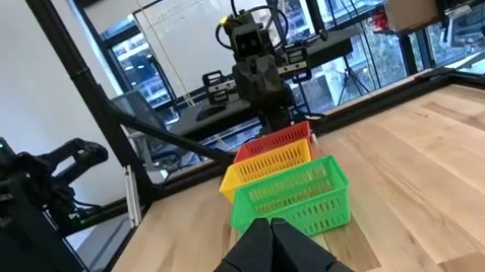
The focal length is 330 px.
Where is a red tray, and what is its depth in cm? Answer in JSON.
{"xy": [268, 139], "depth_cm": 70.1}
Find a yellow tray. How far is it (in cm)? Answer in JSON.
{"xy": [289, 155], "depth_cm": 59.2}
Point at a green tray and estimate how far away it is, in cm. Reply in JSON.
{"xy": [278, 194], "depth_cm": 49.6}
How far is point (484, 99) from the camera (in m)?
0.55
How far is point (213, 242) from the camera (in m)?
0.51
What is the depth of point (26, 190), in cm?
76.5
